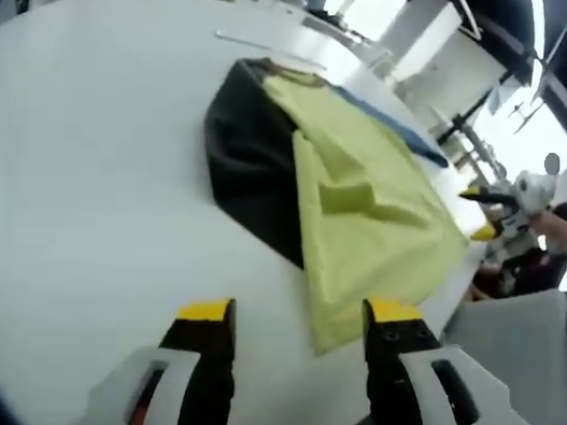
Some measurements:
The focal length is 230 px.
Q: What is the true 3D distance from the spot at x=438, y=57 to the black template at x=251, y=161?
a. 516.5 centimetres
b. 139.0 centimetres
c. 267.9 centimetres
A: a.
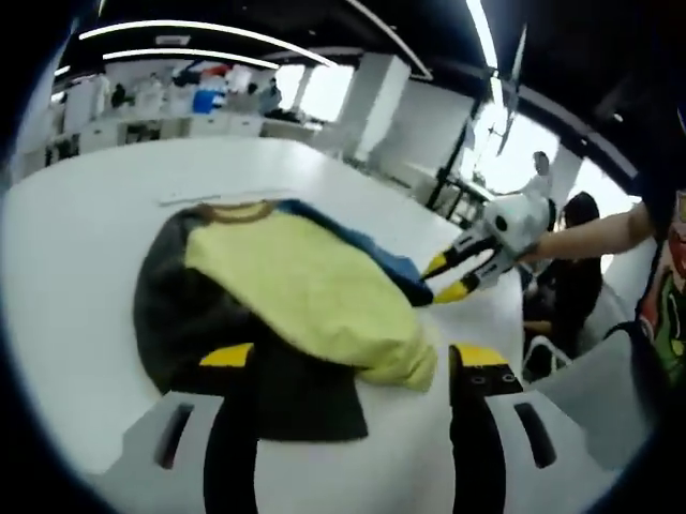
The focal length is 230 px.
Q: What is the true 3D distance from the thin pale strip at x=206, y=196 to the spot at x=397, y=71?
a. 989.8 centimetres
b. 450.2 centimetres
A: b.
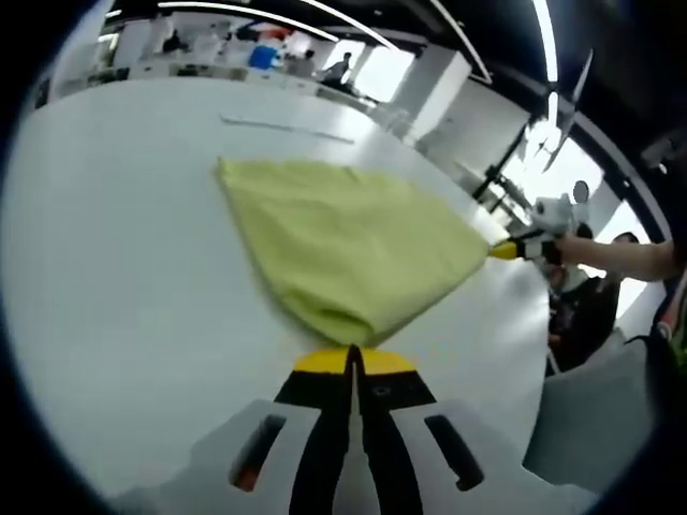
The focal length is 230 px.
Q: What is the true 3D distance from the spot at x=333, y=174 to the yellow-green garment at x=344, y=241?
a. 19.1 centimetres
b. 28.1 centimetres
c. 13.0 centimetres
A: c.
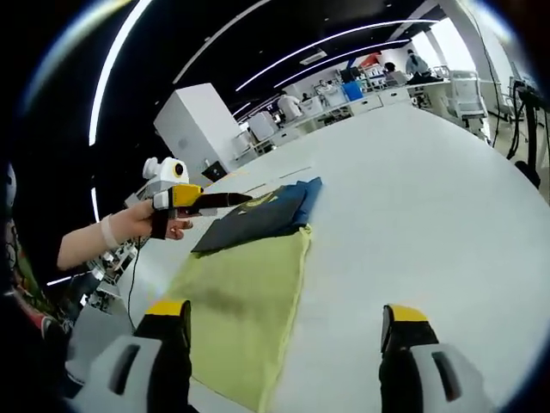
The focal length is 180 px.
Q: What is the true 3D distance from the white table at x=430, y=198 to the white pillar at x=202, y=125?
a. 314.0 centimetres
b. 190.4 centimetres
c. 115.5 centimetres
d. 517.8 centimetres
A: a.
